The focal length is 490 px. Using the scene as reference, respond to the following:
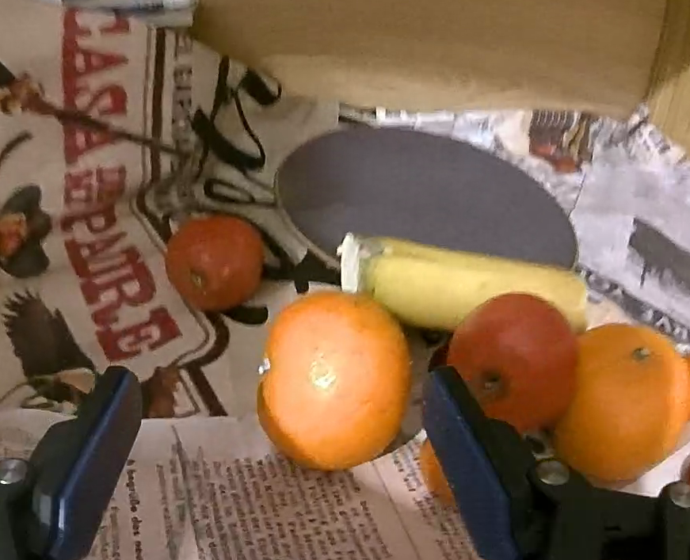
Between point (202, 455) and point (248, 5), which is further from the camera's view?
point (248, 5)

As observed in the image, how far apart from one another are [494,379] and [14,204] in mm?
254

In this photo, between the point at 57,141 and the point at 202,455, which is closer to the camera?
the point at 202,455

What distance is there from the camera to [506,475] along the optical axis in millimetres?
74

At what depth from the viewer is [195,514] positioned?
0.144 metres

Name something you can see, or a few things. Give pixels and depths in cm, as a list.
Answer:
- tomato (516, 360): 14.9 cm
- orange (334, 401): 14.2 cm
- banana (465, 280): 18.6 cm

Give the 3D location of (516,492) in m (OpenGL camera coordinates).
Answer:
(0.028, -0.034, -0.070)

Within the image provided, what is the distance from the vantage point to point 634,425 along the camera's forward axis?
0.149 meters

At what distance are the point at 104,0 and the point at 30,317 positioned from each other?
18.3 centimetres

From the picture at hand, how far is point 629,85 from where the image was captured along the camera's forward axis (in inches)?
17.95

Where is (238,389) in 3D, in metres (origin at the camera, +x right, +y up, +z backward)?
(-0.043, -0.046, -0.195)

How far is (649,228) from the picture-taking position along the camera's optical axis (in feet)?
1.140

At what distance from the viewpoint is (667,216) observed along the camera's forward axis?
372 mm

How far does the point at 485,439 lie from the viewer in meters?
0.084

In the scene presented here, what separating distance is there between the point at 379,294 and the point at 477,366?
0.048 meters

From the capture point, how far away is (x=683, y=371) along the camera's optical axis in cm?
15.9

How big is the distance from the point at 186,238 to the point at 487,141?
1.093ft

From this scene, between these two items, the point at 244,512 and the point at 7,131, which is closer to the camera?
the point at 244,512
